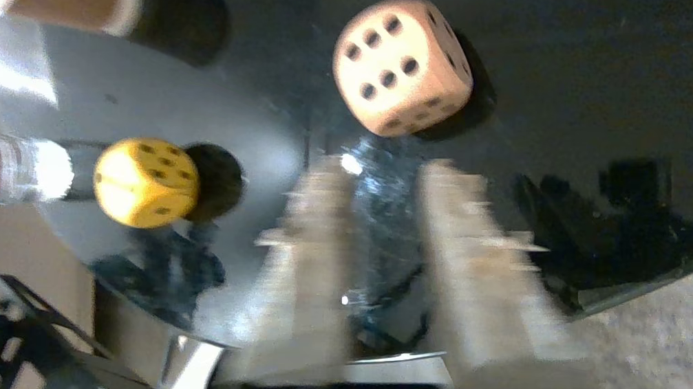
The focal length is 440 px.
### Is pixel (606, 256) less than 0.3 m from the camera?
Yes.

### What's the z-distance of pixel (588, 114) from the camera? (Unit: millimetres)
196 mm.

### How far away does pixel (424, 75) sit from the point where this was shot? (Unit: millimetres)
186 mm.

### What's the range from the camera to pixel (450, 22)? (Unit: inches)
9.1 in.

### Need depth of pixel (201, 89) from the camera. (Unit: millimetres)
335 mm.

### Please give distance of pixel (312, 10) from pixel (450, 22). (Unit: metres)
0.093 m.

